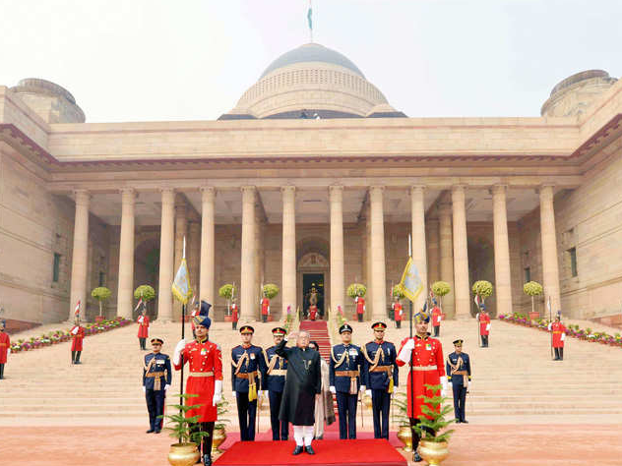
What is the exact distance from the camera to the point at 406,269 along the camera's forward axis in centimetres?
1109

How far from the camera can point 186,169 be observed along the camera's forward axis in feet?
115

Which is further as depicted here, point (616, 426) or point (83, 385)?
point (83, 385)

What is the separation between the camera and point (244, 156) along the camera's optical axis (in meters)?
34.1

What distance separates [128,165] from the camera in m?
34.7

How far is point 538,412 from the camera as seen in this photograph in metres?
15.1

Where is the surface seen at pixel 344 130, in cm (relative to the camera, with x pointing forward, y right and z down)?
(3581, 218, -660)

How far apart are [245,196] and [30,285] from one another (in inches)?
529

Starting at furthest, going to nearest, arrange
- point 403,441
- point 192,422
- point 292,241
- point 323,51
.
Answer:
point 323,51
point 292,241
point 403,441
point 192,422

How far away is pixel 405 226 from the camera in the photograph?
44937 mm

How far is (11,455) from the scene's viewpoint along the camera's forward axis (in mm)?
9258

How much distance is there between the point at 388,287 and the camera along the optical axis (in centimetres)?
4491

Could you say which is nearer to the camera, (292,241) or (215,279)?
(292,241)

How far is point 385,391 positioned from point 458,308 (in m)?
25.6

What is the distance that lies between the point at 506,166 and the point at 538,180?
2199mm

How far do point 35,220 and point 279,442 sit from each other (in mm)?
28996

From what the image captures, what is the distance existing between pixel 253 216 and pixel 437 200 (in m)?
13.1

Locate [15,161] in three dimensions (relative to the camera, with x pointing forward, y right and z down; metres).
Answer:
(31.12, -16.48, -3.98)

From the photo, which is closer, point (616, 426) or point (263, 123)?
point (616, 426)

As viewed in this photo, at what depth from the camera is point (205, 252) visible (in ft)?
114

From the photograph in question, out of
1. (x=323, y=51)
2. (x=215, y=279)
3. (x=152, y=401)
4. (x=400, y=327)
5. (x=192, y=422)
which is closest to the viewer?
(x=192, y=422)

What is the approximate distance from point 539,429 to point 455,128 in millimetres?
26438

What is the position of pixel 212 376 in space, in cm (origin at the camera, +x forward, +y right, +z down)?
(889, -157, 228)
